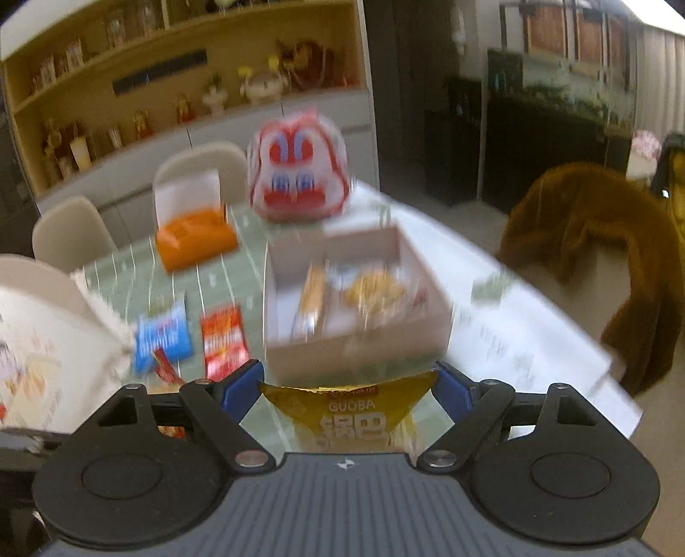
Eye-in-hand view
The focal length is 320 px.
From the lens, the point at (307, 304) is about 39.6 cm away.
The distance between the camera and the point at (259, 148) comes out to 56.6 cm.
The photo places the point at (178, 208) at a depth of 53.7 cm.
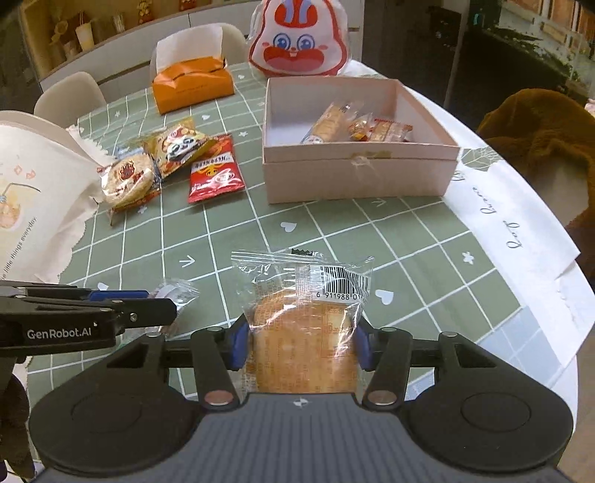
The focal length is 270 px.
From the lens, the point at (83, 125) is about 45.4 cm away.
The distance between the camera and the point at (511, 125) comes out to 50.8 cm.
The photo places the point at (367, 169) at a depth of 25.6 cm.
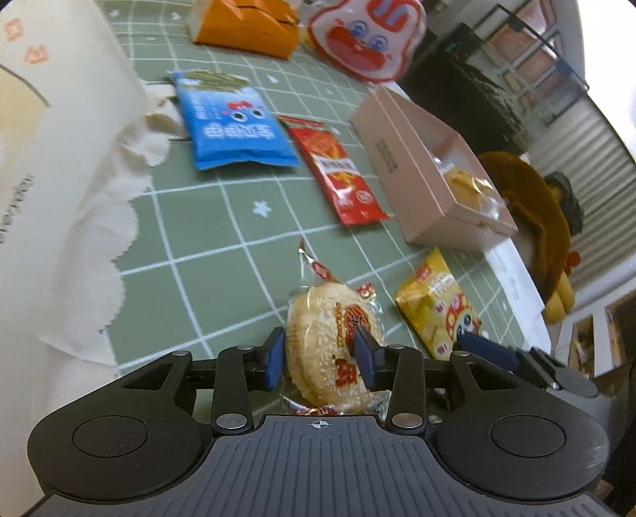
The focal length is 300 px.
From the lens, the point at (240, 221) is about 19.9 cm away.
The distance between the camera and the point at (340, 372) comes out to 13.4 cm.
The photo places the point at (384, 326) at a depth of 22.3 cm.
